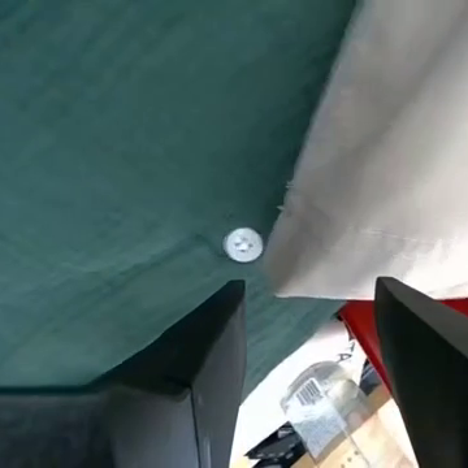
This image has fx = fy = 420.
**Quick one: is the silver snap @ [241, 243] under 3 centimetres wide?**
Yes

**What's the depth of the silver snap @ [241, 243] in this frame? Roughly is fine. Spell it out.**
Fourteen centimetres

